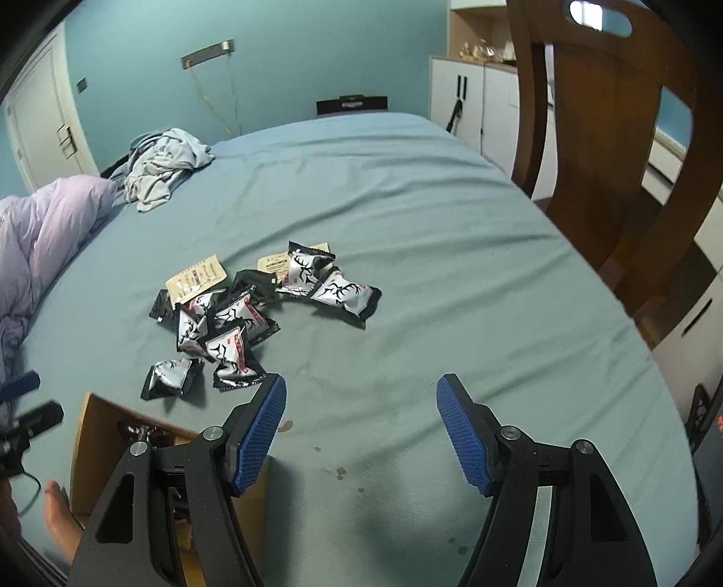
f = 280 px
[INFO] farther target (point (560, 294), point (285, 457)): Point (560, 294).
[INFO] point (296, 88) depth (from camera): 122.4 centimeters.
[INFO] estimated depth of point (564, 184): 38.1 centimeters.
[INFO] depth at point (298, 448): 20.8 centimeters.
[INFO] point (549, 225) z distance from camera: 37.3 centimeters.
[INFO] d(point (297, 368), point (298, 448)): 7.5 centimeters.
